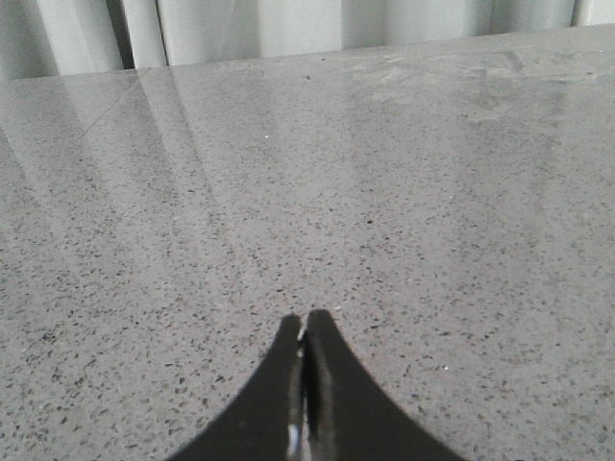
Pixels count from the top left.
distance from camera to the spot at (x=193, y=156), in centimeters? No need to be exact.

Roughly 37 cm from the viewpoint.

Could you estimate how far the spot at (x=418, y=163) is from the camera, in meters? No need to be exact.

That's 0.33 m.

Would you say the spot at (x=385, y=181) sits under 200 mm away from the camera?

no

